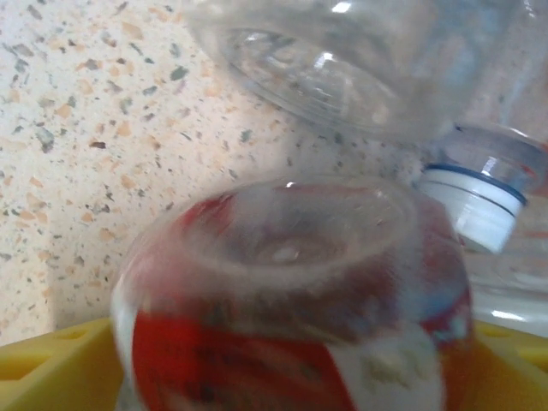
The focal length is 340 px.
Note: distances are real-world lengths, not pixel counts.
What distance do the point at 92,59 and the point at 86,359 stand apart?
72 mm

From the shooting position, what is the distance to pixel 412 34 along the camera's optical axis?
11.9cm

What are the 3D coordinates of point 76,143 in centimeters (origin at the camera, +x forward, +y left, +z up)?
(8.7, 5.2, 1.7)

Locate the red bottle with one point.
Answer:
(282,342)

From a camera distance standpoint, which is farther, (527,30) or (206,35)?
(527,30)

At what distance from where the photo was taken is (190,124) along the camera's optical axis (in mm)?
98

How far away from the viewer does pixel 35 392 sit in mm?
59

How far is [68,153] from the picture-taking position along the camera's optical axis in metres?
0.087

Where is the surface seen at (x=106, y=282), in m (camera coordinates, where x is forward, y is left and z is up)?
(0.099, 0.050, -0.022)

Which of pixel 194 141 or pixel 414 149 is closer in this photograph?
pixel 194 141

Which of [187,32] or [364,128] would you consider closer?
[187,32]

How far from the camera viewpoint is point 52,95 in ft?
0.271

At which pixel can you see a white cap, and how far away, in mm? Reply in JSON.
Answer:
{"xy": [475, 205], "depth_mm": 101}

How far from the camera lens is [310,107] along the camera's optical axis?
0.113 m

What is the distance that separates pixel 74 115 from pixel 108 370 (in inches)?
2.57

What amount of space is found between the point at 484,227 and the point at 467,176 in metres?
0.016

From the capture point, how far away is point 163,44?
90 mm

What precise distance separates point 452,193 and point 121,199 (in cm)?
9.9

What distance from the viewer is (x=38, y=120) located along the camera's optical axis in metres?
0.083
